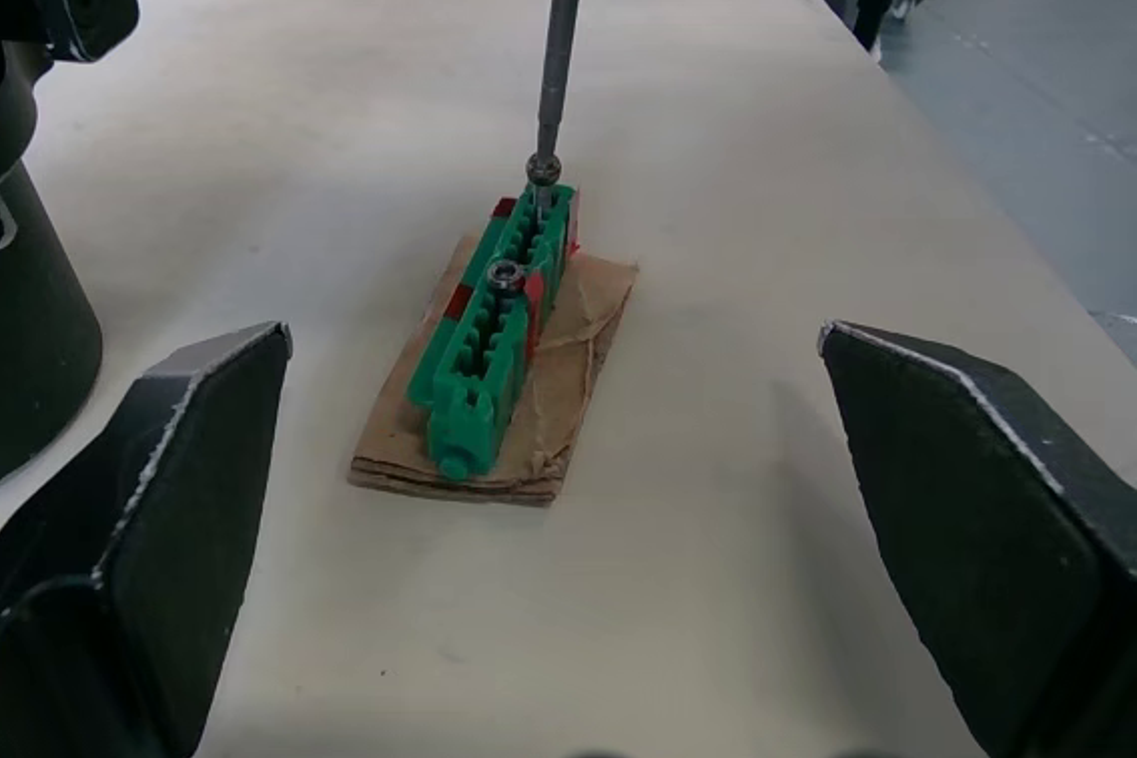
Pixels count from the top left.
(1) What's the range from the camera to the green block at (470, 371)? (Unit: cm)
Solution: approximately 10.1cm
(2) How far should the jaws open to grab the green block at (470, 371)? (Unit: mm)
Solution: approximately 13mm
